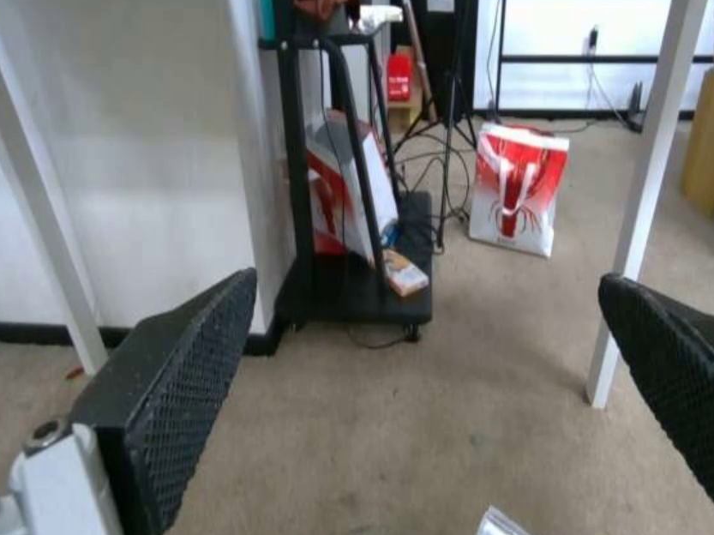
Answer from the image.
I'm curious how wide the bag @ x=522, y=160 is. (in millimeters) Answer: 272
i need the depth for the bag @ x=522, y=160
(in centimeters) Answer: 138.8
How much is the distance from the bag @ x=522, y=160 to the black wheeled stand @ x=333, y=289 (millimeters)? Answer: 705
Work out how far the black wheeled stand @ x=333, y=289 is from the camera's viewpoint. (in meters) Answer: 1.177
